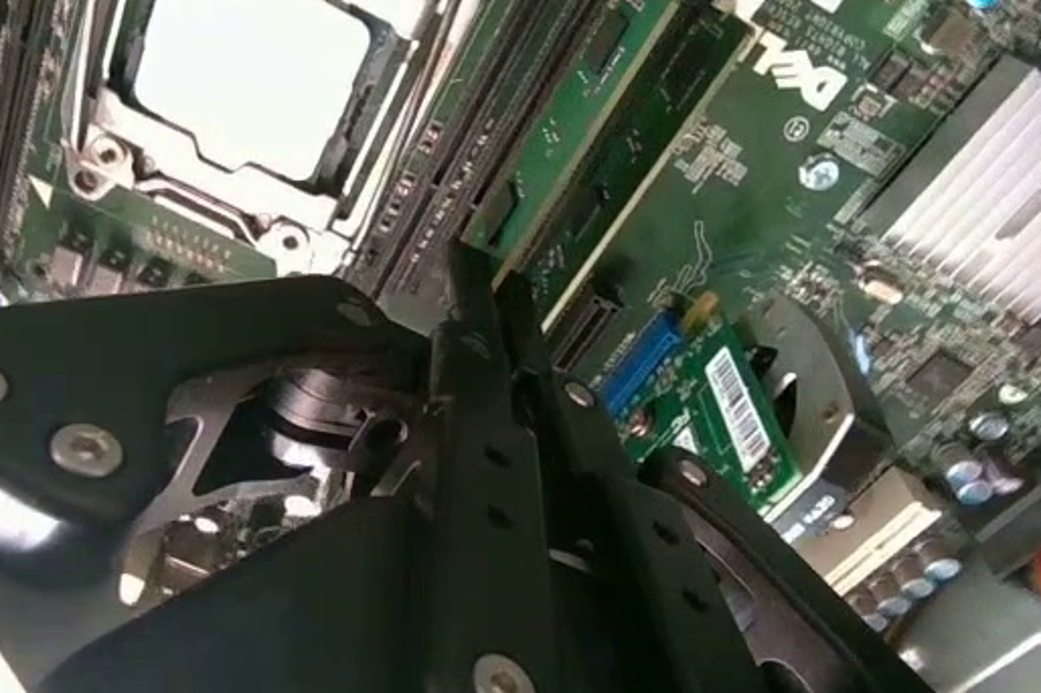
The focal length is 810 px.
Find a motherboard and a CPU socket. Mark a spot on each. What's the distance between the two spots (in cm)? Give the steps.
Motherboard: at (744, 100), depth ≈ 17.1 cm
CPU socket: at (290, 13), depth ≈ 16.3 cm
Gap across the image ≈ 9.7 cm
Depth gap = 17.1 - 16.3 = 0.8 cm
Straight-line distance = √(gap across the image² + depth gap²) = √(9.7² + 0.8²) = 9.7 cm
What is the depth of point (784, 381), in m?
0.152
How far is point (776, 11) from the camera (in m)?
0.161
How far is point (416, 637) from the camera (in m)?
0.070
